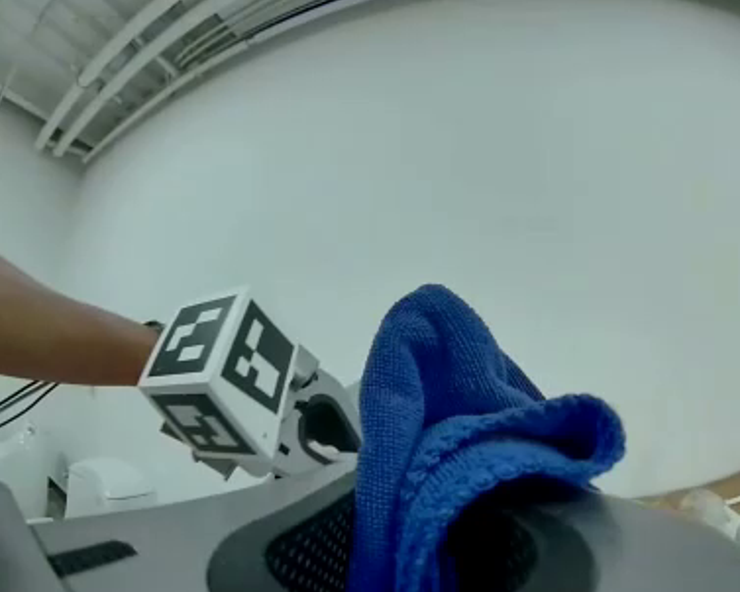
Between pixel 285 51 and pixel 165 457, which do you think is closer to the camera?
pixel 165 457

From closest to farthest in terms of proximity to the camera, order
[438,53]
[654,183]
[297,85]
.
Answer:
1. [654,183]
2. [438,53]
3. [297,85]

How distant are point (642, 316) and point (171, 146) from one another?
7.133 ft

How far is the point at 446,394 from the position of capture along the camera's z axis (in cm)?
9.0

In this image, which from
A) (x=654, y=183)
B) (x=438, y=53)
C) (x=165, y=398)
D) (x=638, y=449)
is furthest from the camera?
(x=438, y=53)

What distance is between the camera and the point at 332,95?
1045 mm

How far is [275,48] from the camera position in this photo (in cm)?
133.2

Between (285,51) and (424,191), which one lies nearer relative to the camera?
(424,191)

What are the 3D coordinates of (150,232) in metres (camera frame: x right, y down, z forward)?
(-1.088, -0.318, 1.303)

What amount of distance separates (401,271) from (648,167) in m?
0.76

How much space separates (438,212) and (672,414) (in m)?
0.77

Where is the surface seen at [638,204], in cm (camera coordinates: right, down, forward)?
(68.5, -24.8, 57.1)

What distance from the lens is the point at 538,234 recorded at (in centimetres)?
65.4

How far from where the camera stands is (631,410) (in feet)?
1.59

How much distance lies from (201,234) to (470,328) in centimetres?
127.5

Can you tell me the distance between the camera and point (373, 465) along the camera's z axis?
7.7 cm

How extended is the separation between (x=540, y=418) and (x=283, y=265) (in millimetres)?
907

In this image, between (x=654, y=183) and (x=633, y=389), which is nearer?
(x=633, y=389)

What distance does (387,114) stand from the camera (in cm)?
91.6

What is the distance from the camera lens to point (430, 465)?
0.07 m

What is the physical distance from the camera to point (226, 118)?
128.6 cm

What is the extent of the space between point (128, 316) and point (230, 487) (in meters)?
0.96

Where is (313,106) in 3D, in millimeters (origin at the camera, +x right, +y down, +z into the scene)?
(-236, -743, 1064)
